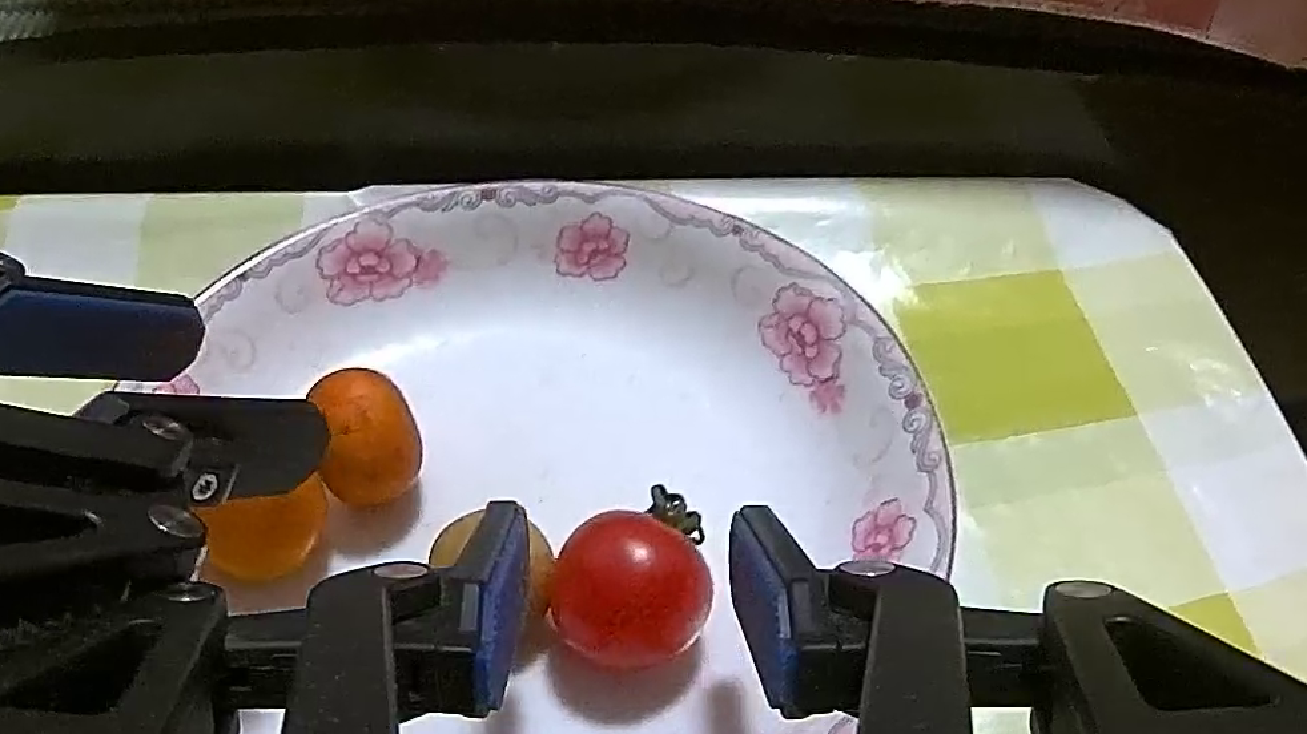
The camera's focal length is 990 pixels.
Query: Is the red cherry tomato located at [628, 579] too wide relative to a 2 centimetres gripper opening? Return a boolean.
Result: True
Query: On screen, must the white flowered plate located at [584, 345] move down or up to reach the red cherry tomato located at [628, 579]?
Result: down
